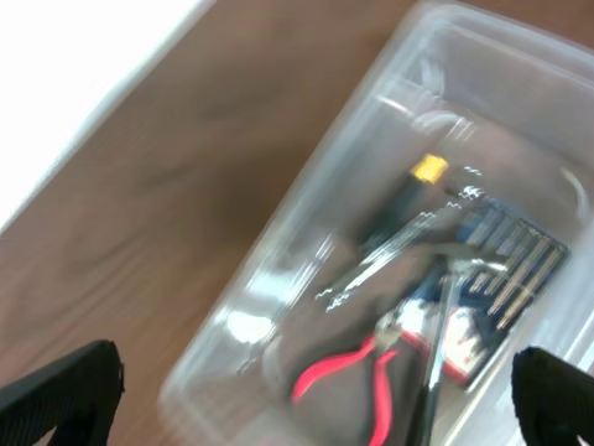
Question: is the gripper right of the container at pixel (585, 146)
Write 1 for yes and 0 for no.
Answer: 0

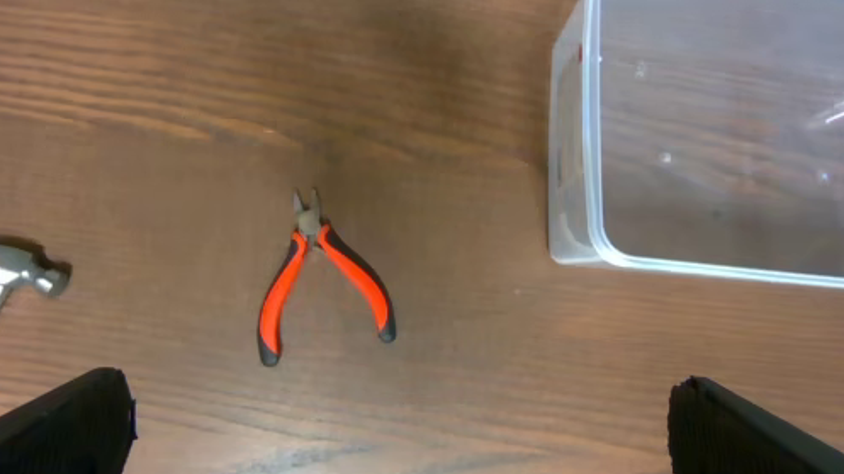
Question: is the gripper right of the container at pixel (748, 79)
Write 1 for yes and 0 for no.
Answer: 0

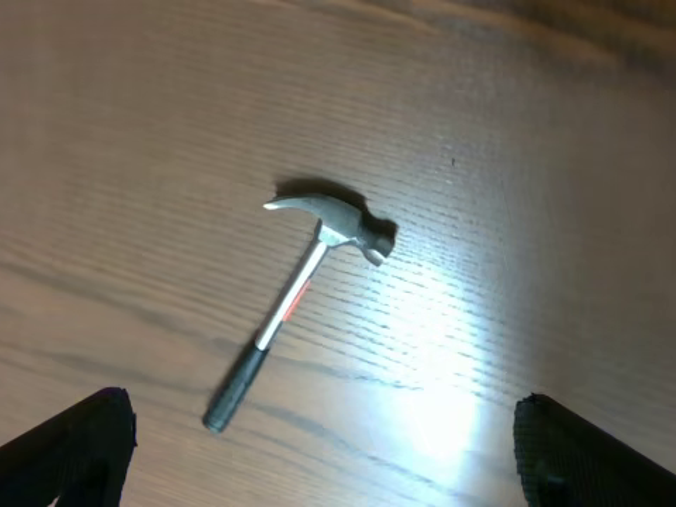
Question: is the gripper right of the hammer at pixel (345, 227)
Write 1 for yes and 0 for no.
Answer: 0

